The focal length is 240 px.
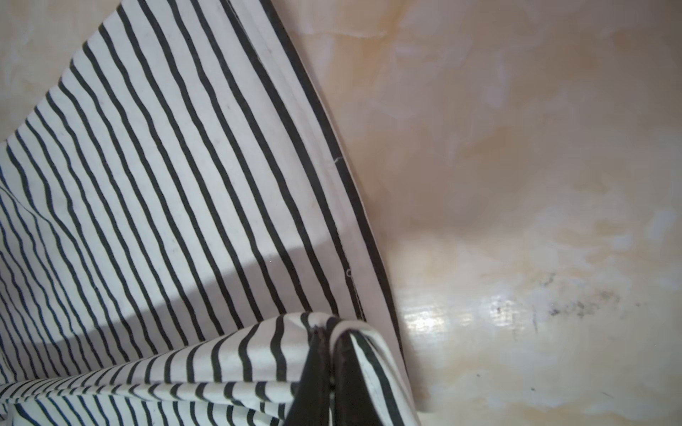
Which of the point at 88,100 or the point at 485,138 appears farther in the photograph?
the point at 88,100

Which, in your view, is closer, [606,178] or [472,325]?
[606,178]

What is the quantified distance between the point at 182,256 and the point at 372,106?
15.4cm

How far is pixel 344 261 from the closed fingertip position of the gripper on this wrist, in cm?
4.6

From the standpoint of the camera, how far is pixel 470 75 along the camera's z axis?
10.7cm

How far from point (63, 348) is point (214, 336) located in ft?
0.608

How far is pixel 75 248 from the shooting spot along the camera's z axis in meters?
0.198

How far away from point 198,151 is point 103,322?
176 mm

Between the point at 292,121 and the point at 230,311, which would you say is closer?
the point at 292,121

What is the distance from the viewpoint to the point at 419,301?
129mm

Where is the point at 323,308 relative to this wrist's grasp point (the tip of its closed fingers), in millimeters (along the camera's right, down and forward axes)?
(-4, 8, 48)

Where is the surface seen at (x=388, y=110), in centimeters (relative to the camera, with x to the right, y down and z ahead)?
(2.8, -4.3, 11.9)

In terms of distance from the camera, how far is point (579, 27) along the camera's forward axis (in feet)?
0.312

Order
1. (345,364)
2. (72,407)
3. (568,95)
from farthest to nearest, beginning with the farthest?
(72,407)
(568,95)
(345,364)

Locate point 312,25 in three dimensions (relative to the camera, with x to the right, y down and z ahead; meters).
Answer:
(-0.010, -0.085, 0.122)

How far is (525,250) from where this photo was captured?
11.2 centimetres

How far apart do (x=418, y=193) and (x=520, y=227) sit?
0.047 m

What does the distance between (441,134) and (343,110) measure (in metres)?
0.049

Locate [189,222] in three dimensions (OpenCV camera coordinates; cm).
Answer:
(-9.5, 1.2, 15.9)

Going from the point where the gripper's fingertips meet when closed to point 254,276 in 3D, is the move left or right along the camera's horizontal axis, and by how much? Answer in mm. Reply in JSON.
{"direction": "left", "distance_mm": 48}

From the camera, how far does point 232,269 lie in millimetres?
155

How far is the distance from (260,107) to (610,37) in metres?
0.153

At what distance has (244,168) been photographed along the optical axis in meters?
0.140

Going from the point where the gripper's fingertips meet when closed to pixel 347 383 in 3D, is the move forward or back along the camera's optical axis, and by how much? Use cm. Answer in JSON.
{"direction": "back", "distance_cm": 2.9}

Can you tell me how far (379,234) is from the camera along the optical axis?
129mm

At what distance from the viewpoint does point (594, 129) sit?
9.8cm

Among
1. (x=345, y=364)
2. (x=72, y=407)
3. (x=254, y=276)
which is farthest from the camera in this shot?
(x=72, y=407)
